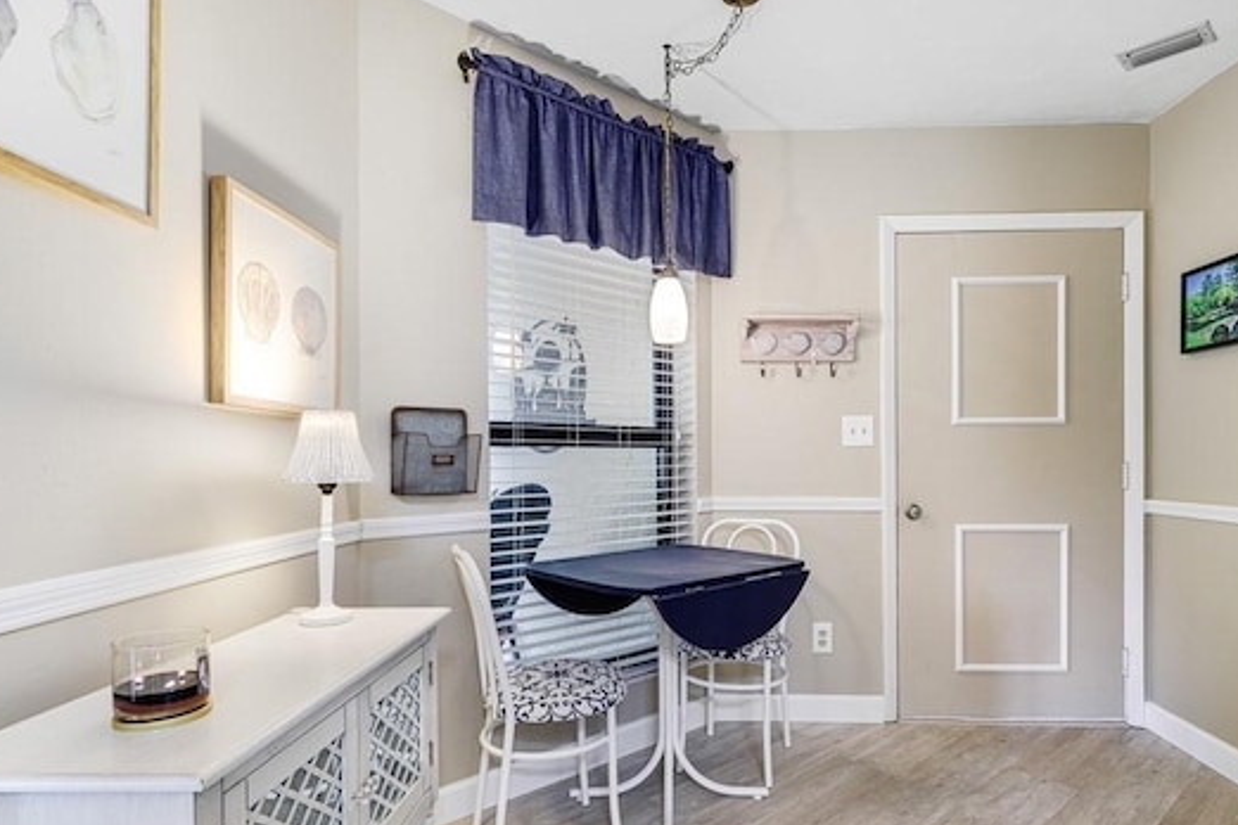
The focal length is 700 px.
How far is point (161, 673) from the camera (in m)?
0.896
